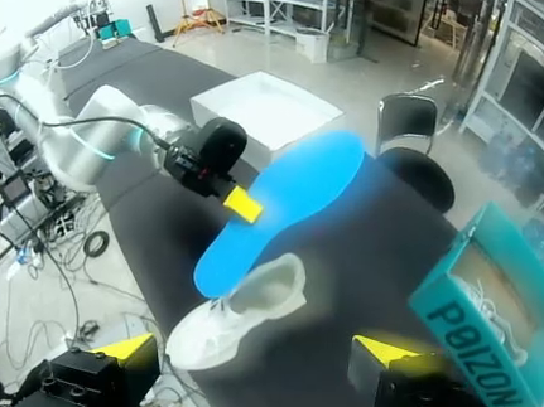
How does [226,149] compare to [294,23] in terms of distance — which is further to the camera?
[294,23]

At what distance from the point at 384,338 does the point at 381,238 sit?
23.0 cm

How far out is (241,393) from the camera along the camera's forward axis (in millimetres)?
382

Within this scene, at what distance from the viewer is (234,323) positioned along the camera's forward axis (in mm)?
379

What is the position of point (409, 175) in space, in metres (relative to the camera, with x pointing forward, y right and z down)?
(1.009, 0.572, -0.133)

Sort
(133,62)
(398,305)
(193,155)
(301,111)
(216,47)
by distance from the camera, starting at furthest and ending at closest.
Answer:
(216,47), (133,62), (301,111), (398,305), (193,155)

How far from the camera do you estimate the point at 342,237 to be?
583 millimetres

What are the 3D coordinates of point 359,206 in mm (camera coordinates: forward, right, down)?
(639, 215, 2)

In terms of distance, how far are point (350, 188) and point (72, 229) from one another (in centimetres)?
178.7

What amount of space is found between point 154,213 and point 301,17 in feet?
14.00

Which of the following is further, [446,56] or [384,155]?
[446,56]

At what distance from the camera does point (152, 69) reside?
121.6cm

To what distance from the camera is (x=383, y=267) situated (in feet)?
1.77

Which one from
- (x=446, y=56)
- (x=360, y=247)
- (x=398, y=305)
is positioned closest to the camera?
(x=398, y=305)

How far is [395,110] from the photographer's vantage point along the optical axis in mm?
924

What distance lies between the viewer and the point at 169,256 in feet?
1.81

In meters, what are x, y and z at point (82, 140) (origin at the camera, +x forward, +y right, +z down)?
(0.330, -0.287, -0.110)

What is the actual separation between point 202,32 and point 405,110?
15.128 feet

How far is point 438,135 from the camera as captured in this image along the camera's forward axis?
2.12 m

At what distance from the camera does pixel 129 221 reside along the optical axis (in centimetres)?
61.3

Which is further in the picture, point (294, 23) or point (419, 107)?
point (294, 23)

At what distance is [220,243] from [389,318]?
0.38m

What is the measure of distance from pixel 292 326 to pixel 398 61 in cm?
418.5
